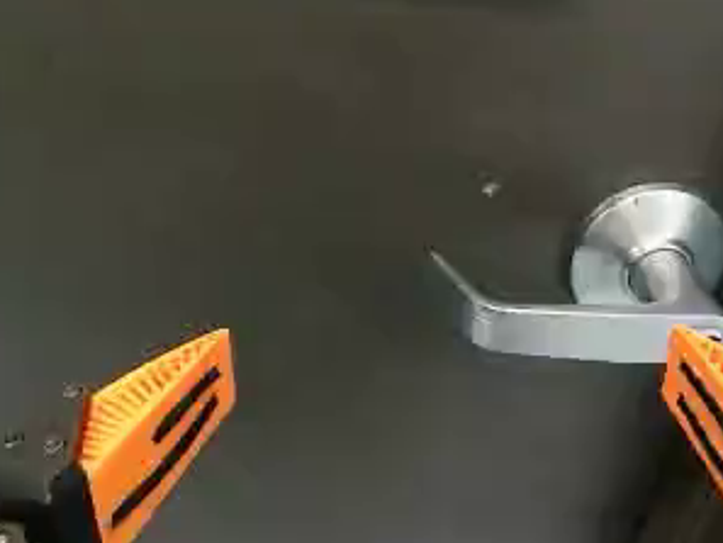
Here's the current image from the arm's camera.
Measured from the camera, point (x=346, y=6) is 24 centimeters away.
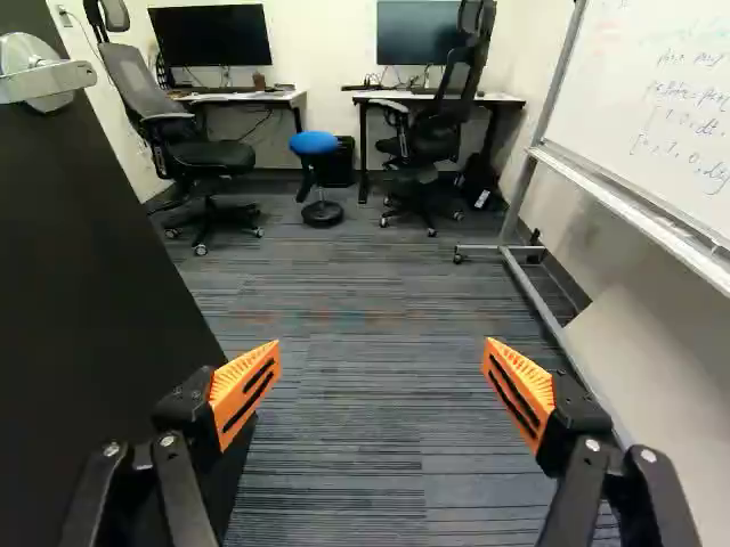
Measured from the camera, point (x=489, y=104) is 198 centimeters away.
